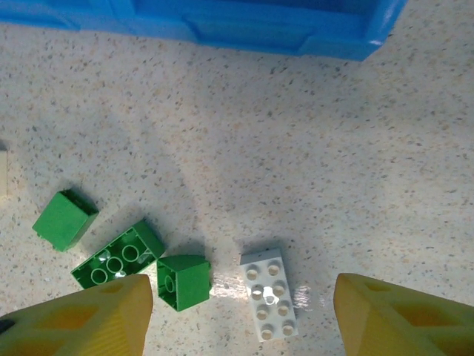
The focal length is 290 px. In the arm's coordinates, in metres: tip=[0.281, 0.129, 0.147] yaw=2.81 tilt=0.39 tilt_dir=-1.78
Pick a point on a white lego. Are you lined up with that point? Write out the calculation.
White lego: pixel (262, 268)
Going straight down, the gripper lands at: (250, 212)
Offset right in the image ~ 0.009 m
Offset up in the image ~ -0.038 m
Image right, in the arm's axes = (cos(yaw), sin(yaw)) = (cos(2.81), sin(2.81)) = (-0.946, 0.326)
Image up, in the arm's axes = (-sin(yaw), cos(yaw)) = (-0.326, -0.946)
Move = offset right * image right + offset up * image up = 0.009 * (-0.946, 0.326) + (-0.038) * (-0.326, -0.946) = (0.004, 0.039) m
Target = tip + move = (0.281, 0.129) + (0.004, 0.039) = (0.285, 0.168) m
Length of the move = sqrt(0.004**2 + 0.039**2) = 0.039 m
Lined up (within 0.02 m)? 0.039 >= 0.02, so no
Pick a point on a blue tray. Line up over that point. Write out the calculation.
Blue tray: pixel (341, 29)
Going straight down, the gripper lands at: (250, 212)
Offset right in the image ~ 0.053 m
Offset up in the image ~ 0.113 m
Image right, in the arm's axes = (cos(yaw), sin(yaw)) = (cos(2.81), sin(2.81)) = (-0.946, 0.326)
Image up, in the arm's axes = (-sin(yaw), cos(yaw)) = (-0.326, -0.946)
Move = offset right * image right + offset up * image up = 0.053 * (-0.946, 0.326) + 0.113 * (-0.326, -0.946) = (-0.087, -0.090) m
Target = tip + move = (0.281, 0.129) + (-0.087, -0.090) = (0.194, 0.039) m
Length of the move = sqrt((-0.087)**2 + (-0.090)**2) = 0.125 m
Already lined up (within 0.02 m)? 0.125 >= 0.02, so no
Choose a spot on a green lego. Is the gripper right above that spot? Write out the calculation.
Green lego: pixel (64, 220)
Going straight down, the gripper lands at: (250, 212)
Offset right in the image ~ -0.144 m
Offset up in the image ~ -0.004 m
Image right, in the arm's axes = (cos(yaw), sin(yaw)) = (cos(2.81), sin(2.81)) = (-0.946, 0.326)
Image up, in the arm's axes = (-sin(yaw), cos(yaw)) = (-0.326, -0.946)
Move = offset right * image right + offset up * image up = -0.144 * (-0.946, 0.326) + (-0.004) * (-0.326, -0.946) = (0.138, -0.043) m
Target = tip + move = (0.281, 0.129) + (0.138, -0.043) = (0.419, 0.086) m
Length of the move = sqrt(0.138**2 + (-0.043)**2) = 0.145 m
Lined up (within 0.02 m)? 0.145 >= 0.02, so no
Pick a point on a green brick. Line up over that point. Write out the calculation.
Green brick: pixel (137, 248)
Going straight down, the gripper lands at: (250, 212)
Offset right in the image ~ -0.084 m
Offset up in the image ~ -0.024 m
Image right, in the arm's axes = (cos(yaw), sin(yaw)) = (cos(2.81), sin(2.81)) = (-0.946, 0.326)
Image up, in the arm's axes = (-sin(yaw), cos(yaw)) = (-0.326, -0.946)
Move = offset right * image right + offset up * image up = -0.084 * (-0.946, 0.326) + (-0.024) * (-0.326, -0.946) = (0.087, -0.005) m
Target = tip + move = (0.281, 0.129) + (0.087, -0.005) = (0.368, 0.124) m
Length of the move = sqrt(0.087**2 + (-0.005)**2) = 0.087 m
Already lined up (within 0.02 m)? 0.087 >= 0.02, so no
